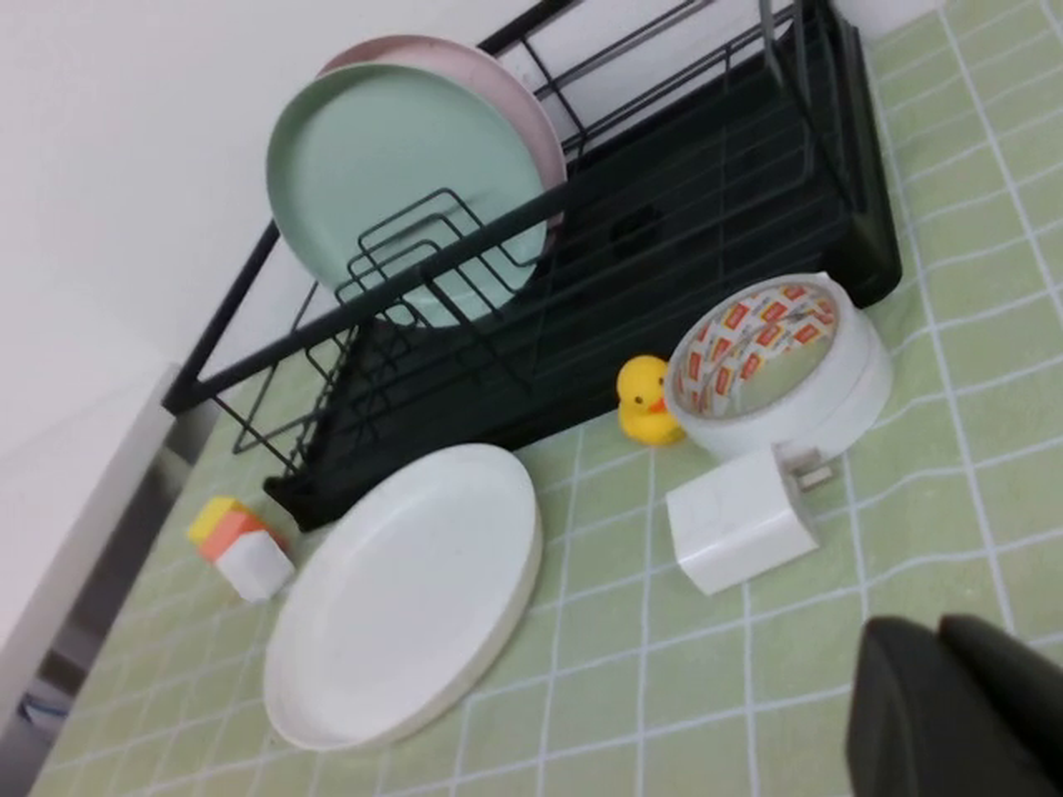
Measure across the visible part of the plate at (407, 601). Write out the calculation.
Physical span ≈ 18.5 cm
Opposite edges: (299, 745), (514, 458)
Apparent span = sqrt((514 - 299)^2 + (745 - 458)^2) = 359 px
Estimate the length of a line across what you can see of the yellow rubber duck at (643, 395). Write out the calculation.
Physical span ≈ 4.4 cm
Opposite edges: (634, 359), (655, 444)
Apparent span = sqrt((655 - 634)^2 + (444 - 359)^2) = 88 px
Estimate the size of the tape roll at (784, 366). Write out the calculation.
Physical span ≈ 8.8 cm
Opposite edges: (700, 444), (860, 311)
Apparent span = sqrt((860 - 700)^2 + (444 - 311)^2) = 208 px
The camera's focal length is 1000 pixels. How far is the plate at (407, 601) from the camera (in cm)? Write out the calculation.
Depth = focal length * physical span / apparent span = 1000 * 18.5 / 359 = 51.5 cm
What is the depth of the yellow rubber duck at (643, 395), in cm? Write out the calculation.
Depth = focal length * physical span / apparent span = 1000 * 4.4 / 88 = 50.0 cm
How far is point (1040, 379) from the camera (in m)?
0.397
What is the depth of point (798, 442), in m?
0.426
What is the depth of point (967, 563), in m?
0.366
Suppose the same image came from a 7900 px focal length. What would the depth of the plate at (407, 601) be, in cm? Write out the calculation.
Depth = focal length * physical span / apparent span = 7900 * 18.5 / 359 = 407.1 cm
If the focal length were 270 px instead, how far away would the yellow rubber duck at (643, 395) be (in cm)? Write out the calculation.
Depth = focal length * physical span / apparent span = 270 * 4.4 / 88 = 13.5 cm
